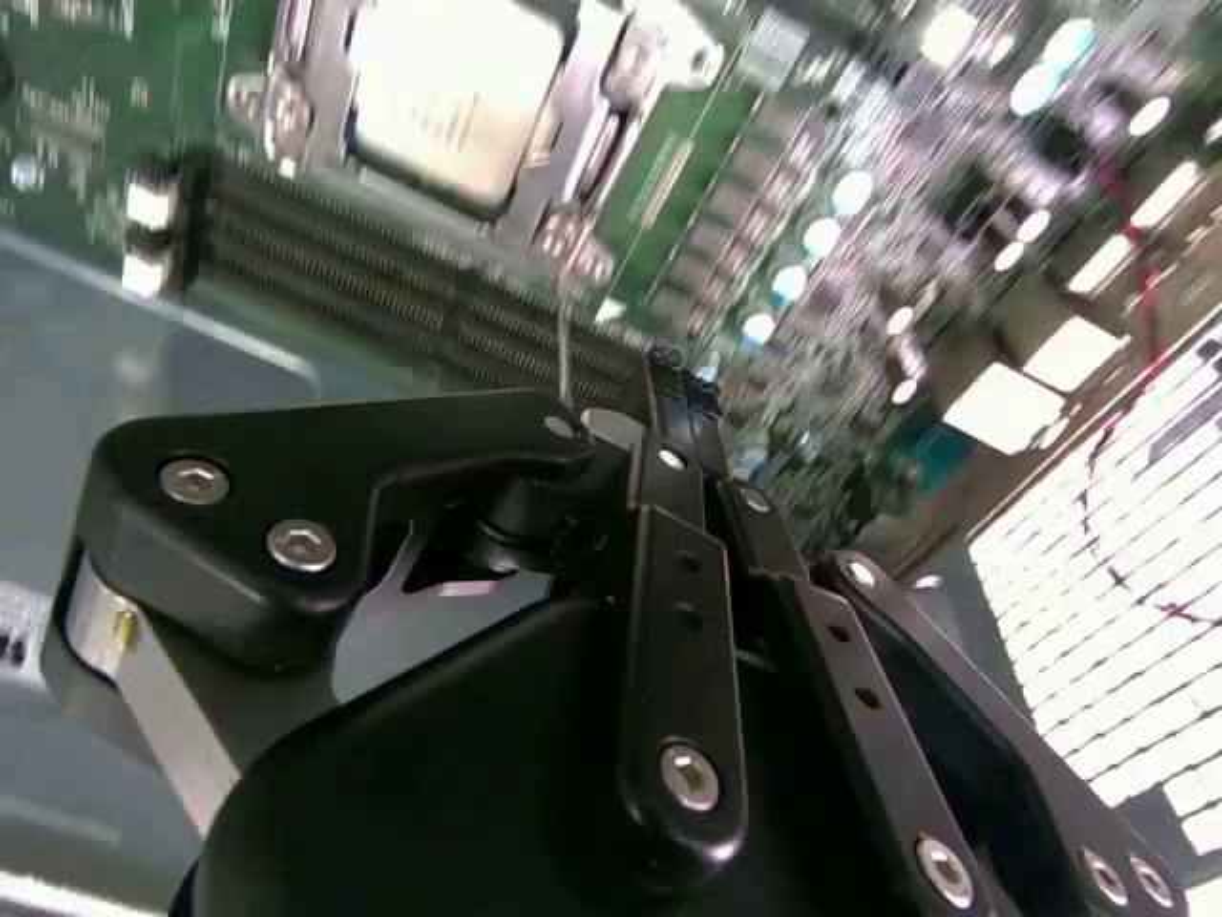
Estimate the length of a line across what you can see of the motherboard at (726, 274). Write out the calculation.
Physical size ≈ 24.5 cm
Edges: (119, 274), (1114, 274)
Apparent size = 1114 - 119 = 995 px
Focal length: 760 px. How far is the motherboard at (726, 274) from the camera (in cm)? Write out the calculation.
Depth = focal length * physical size / apparent size = 760 * 24.5 / 995 = 18.7 cm
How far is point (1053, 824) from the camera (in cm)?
8.1
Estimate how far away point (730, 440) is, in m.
0.231
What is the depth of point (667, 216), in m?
0.190
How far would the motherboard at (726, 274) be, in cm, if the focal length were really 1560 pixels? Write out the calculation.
Depth = focal length * physical size / apparent size = 1560 * 24.5 / 995 = 38.4 cm
